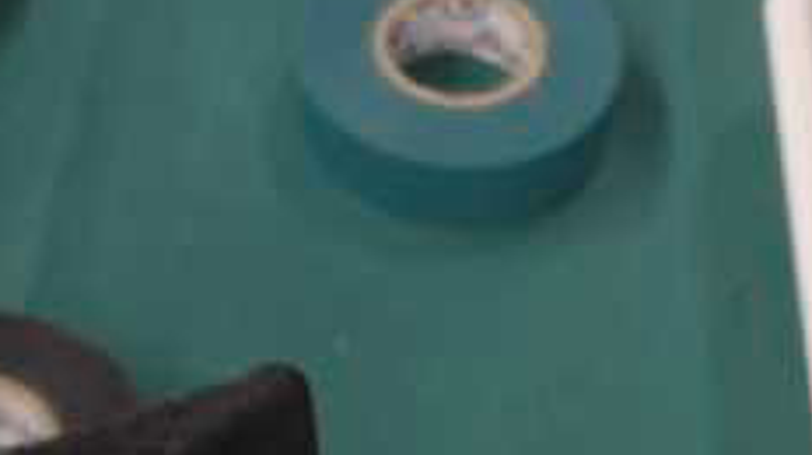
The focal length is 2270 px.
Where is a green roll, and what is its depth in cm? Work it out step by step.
Location: (460, 75)
Edges: (302, 78), (621, 78)
Size in pixels = 621 - 302 = 319 px
True size: about 6.6 cm
Depth = focal length * true size / size in pixels = 2270 * 6.6 / 319 = 47.0 cm
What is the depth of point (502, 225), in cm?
47.1
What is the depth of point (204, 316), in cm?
44.6
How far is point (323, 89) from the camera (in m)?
0.46
